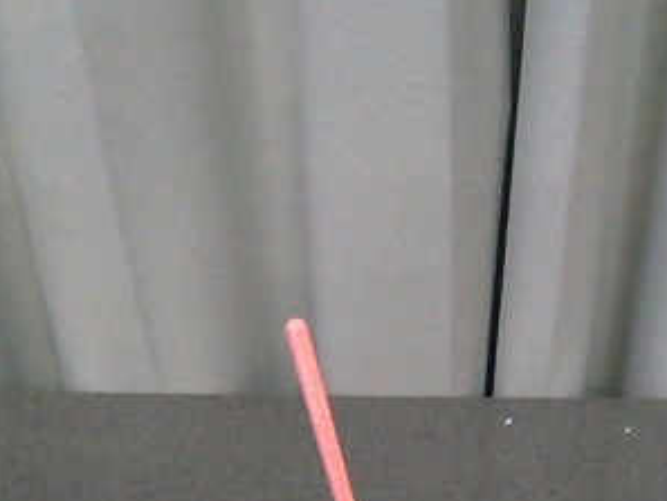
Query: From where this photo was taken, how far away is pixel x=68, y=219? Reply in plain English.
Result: From where the picture was taken, pixel x=68, y=219 is about 61.1 centimeters away.
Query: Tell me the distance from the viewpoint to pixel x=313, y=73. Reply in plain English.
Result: Pixel x=313, y=73 lies at roughly 55.6 centimeters from the camera.
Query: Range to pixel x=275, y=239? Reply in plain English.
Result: The distance between the lens and pixel x=275, y=239 is 64.1 centimeters.
